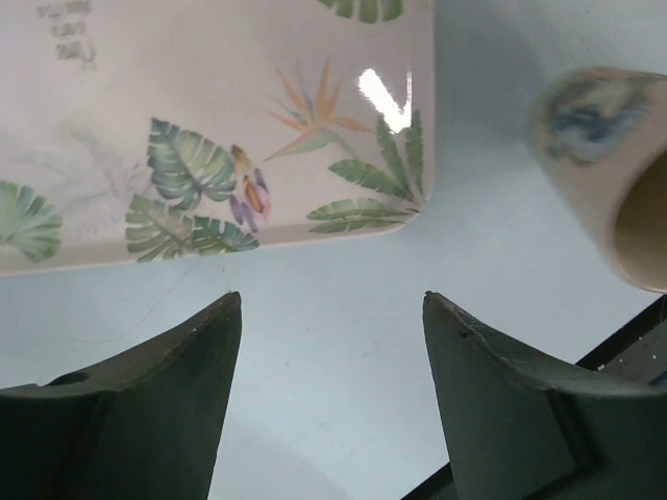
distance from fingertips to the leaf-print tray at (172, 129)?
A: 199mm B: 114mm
A
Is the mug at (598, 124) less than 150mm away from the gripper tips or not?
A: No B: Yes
A
